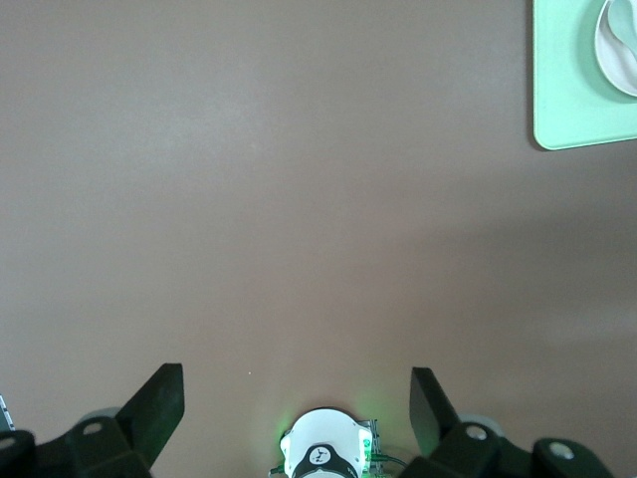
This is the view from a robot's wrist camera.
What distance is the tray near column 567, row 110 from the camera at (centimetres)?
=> 62.3 centimetres
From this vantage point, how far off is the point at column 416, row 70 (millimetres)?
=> 618 millimetres
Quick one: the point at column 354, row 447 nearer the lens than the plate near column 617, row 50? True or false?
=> false
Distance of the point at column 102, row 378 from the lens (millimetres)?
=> 771 millimetres
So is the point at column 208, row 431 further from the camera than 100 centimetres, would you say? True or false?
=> false
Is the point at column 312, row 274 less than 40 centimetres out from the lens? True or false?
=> false
